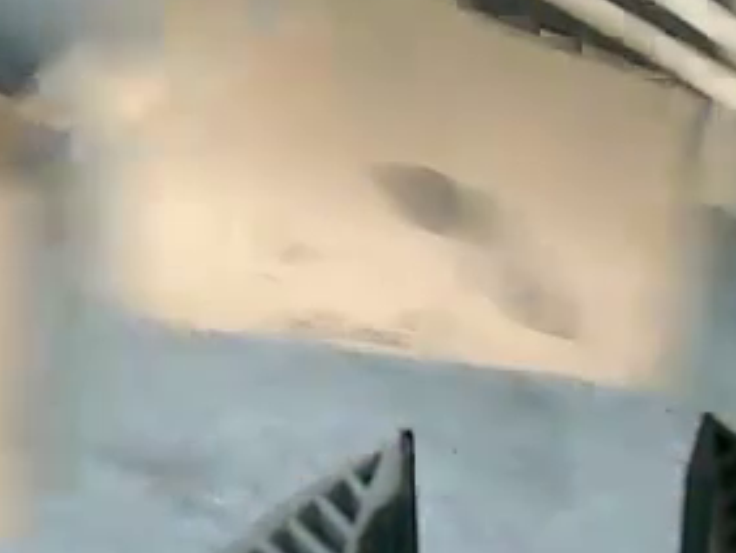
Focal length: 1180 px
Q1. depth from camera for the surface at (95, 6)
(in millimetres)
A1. 248

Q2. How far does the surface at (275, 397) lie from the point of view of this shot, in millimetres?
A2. 259

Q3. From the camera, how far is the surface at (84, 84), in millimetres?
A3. 253

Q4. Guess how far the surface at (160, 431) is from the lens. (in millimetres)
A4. 270

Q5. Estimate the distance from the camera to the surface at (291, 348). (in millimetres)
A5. 254

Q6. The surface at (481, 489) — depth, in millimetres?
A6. 248

